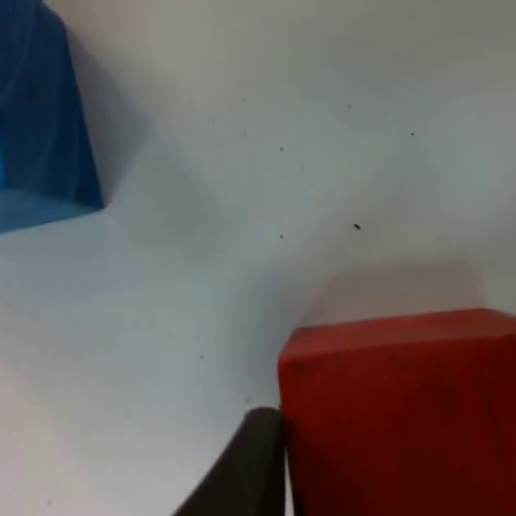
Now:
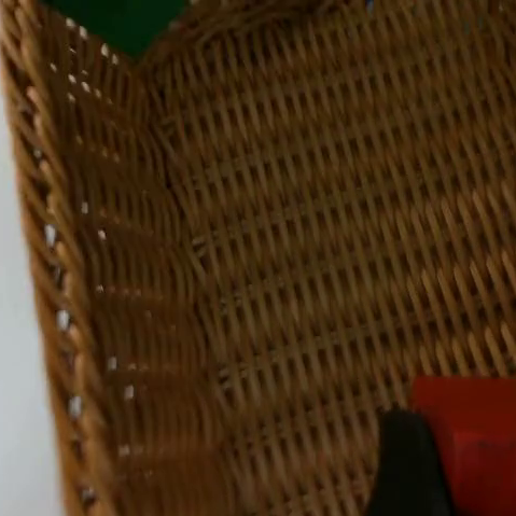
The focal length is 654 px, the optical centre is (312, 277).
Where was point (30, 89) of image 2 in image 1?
out of view
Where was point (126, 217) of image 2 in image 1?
out of view
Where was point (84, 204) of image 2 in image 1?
out of view
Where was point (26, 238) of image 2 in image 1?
out of view
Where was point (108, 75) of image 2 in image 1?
out of view
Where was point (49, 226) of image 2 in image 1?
out of view
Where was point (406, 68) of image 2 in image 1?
out of view
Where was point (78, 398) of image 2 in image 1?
out of view
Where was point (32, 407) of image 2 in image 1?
out of view
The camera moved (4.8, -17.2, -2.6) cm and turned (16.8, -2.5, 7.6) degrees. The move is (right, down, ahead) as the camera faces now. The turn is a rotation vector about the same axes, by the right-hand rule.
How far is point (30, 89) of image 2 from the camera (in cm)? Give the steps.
In image 1: out of view, so can't triangulate
Estimated depth ≈ 19.5 cm
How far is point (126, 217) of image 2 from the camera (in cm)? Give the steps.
In image 1: out of view, so can't triangulate
Estimated depth ≈ 21.0 cm
